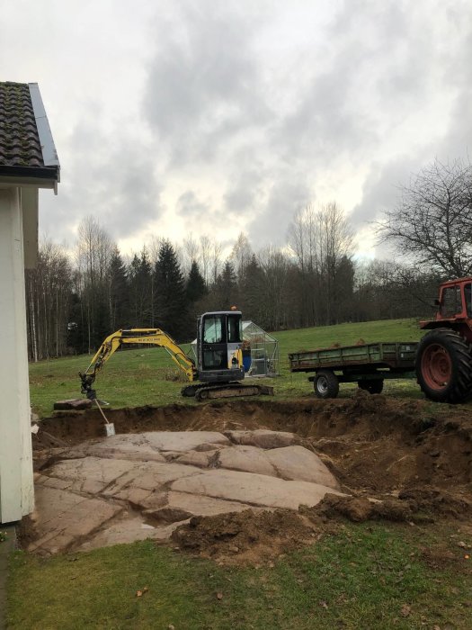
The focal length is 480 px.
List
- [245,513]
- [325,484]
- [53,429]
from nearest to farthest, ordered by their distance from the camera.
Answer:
[245,513], [325,484], [53,429]

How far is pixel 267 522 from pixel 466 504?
2.14 meters

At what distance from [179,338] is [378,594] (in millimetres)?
62340

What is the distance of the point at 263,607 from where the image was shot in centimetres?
317

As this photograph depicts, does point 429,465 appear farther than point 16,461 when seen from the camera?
Yes

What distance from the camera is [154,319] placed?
63.1 meters

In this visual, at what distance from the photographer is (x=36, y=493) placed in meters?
5.77

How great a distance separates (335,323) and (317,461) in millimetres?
61129

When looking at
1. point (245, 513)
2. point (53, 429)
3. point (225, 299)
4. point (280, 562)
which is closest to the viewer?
point (280, 562)

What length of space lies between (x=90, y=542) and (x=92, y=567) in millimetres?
632

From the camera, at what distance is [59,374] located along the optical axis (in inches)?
1067

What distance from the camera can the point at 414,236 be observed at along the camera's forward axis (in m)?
22.3

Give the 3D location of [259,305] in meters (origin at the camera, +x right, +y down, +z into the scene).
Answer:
(3.05, -1.23, 62.59)

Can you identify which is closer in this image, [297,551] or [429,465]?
[297,551]

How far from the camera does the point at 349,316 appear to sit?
221ft

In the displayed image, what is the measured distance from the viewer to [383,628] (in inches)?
115

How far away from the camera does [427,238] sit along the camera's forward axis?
71.4 ft

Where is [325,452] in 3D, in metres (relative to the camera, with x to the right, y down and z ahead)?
(1.60, 2.47, 8.63)

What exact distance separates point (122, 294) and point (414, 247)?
47.4m

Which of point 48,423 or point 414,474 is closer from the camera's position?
point 414,474

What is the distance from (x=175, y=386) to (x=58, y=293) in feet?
130

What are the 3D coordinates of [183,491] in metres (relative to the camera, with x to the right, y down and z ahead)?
(-0.60, 2.04, 5.54)

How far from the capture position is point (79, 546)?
4.36 m
